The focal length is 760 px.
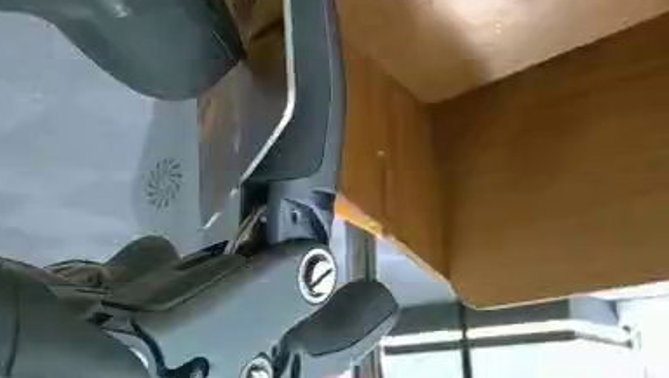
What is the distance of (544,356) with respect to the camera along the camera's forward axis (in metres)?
5.291

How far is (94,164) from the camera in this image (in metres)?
2.661

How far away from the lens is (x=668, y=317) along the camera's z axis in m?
5.836

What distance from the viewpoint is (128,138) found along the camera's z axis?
2.430 metres

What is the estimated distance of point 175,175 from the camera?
125.1cm

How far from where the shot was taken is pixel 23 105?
6.994 feet

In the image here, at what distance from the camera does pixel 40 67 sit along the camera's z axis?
190.4 centimetres

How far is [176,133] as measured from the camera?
4.160ft

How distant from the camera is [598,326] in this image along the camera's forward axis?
557.8 cm
